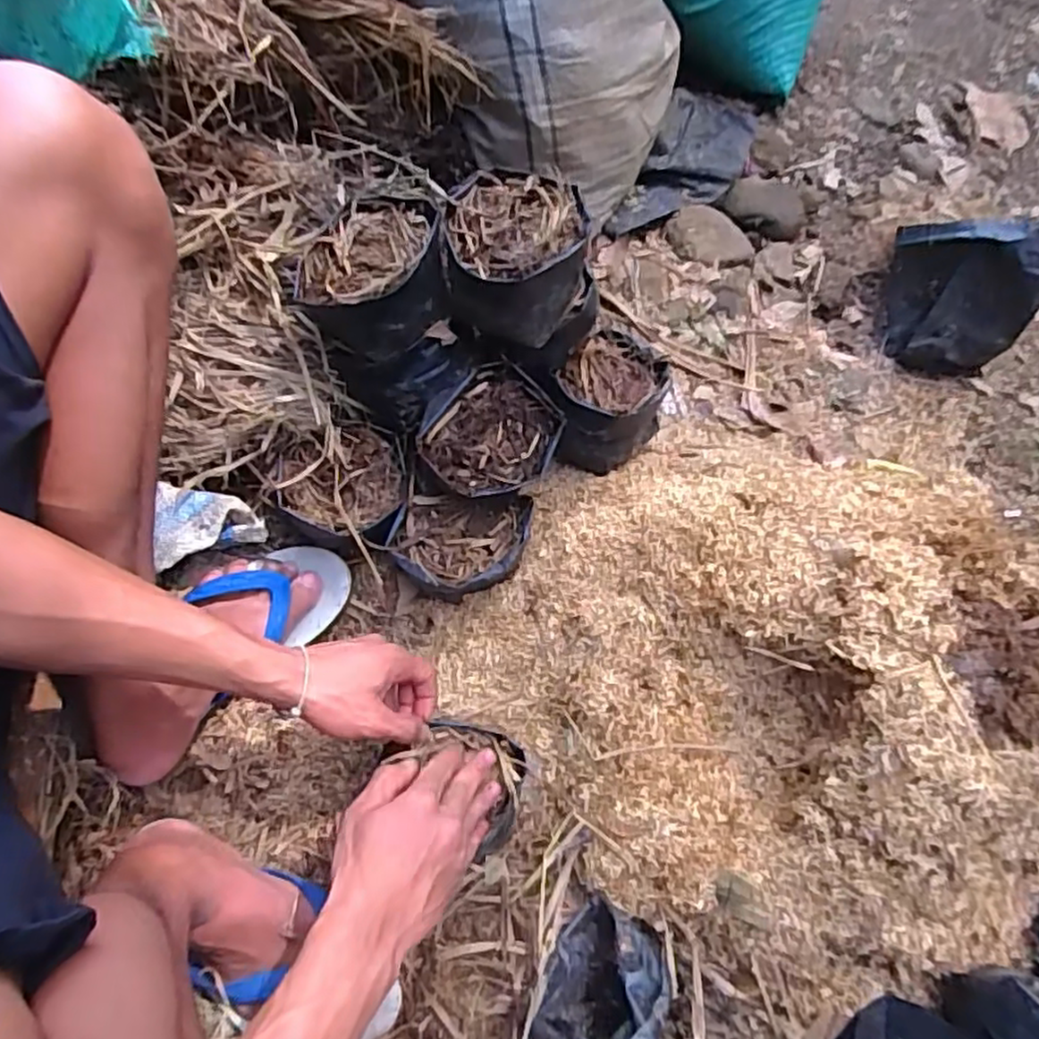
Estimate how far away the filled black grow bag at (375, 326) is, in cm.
63.4
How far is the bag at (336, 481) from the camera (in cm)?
67.6
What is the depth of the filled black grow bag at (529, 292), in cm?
60.5
